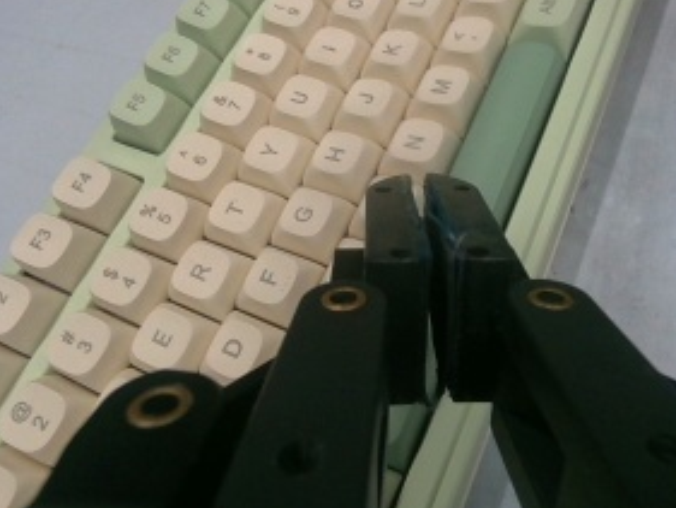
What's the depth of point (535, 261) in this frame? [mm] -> approximately 123 millimetres
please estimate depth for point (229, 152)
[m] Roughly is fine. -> approximately 0.15 metres
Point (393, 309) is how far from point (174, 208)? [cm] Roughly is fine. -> approximately 8 centimetres
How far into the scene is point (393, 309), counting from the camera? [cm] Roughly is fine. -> approximately 8 centimetres
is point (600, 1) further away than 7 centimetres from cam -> yes
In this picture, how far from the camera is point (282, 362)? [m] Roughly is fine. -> approximately 0.07 metres
